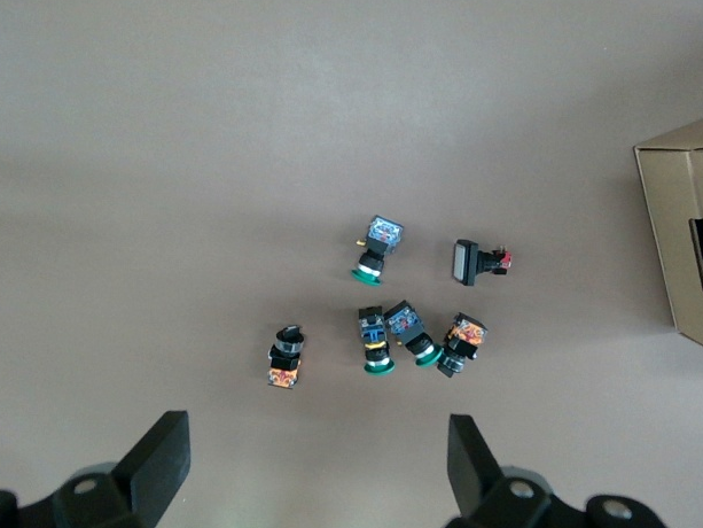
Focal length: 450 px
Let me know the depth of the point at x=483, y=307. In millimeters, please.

558 mm

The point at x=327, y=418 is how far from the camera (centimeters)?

59.8 cm

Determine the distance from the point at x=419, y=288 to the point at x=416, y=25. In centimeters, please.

30.1 cm

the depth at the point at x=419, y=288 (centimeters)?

55.4 cm

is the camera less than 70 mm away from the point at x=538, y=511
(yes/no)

no

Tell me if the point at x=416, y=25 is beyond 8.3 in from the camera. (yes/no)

yes

